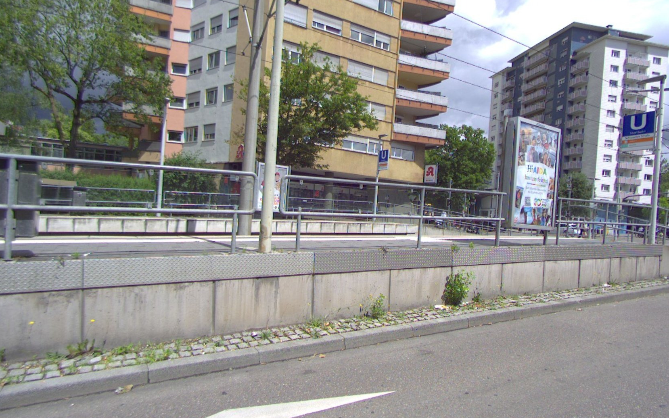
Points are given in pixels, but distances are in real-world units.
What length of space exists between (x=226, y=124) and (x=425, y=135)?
16272 mm

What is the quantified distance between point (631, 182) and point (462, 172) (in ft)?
194

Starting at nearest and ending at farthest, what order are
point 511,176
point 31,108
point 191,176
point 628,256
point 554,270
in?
point 511,176 → point 554,270 → point 628,256 → point 191,176 → point 31,108

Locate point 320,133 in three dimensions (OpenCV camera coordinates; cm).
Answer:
(-85, -441, 2434)

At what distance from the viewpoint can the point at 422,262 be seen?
5851mm

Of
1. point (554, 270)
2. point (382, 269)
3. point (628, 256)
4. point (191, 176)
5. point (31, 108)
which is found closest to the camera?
point (382, 269)

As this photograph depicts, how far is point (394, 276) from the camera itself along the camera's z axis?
5534 mm

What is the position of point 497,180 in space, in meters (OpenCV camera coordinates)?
(2.86, -0.47, 7.00)

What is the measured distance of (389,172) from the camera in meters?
33.2

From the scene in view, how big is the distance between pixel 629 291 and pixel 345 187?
28.7 metres

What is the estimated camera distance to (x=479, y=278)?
645 centimetres

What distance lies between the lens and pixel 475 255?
637 centimetres

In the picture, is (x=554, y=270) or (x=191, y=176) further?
(x=191, y=176)

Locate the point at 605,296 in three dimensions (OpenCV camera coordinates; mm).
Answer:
(5074, 1575, 7428)

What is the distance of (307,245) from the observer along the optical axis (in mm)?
5512

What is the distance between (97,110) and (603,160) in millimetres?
84408

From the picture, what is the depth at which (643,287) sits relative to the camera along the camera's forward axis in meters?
8.26

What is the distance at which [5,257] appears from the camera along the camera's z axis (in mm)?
3581

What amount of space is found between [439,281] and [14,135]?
37.5 meters

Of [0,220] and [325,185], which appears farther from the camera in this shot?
[325,185]

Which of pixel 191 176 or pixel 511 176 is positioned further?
pixel 191 176

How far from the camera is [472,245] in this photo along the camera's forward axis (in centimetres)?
636

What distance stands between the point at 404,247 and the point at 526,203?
9.97 ft
